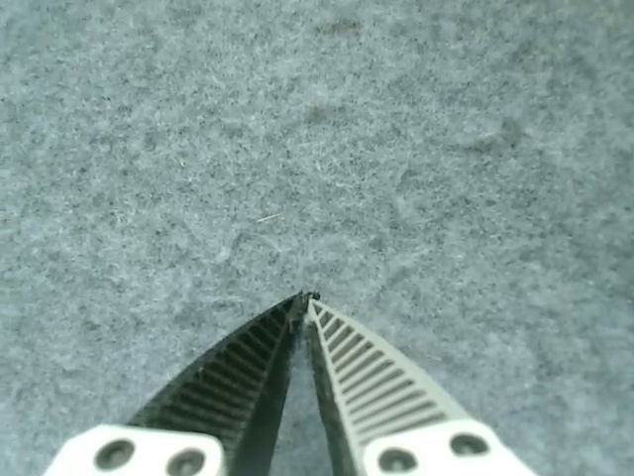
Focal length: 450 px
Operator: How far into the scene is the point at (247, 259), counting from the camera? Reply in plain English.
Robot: Close to 14.3cm.
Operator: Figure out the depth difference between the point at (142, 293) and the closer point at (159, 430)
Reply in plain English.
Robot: Looks like 7.0cm.
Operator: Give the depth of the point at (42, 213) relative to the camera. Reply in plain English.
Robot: Roughly 15.8cm from the viewpoint.
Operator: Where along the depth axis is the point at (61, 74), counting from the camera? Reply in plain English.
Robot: Close to 16.3cm.
